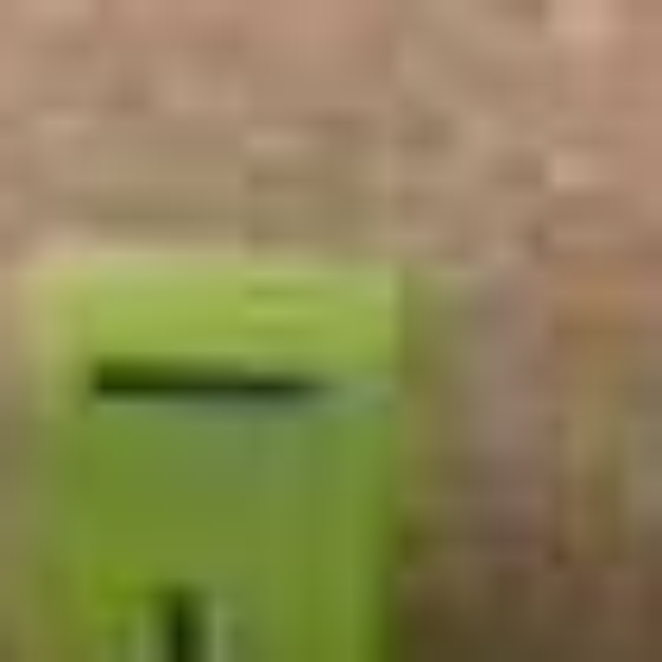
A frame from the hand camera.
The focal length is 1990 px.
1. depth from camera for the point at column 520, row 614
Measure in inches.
7.3 inches
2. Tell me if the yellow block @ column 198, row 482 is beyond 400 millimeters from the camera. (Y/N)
N
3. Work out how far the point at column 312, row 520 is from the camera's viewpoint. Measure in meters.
0.150 meters
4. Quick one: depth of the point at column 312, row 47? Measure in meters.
0.235 meters
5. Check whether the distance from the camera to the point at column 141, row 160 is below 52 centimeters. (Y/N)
Y
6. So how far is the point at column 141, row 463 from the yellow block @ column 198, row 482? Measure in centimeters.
0.5 centimeters
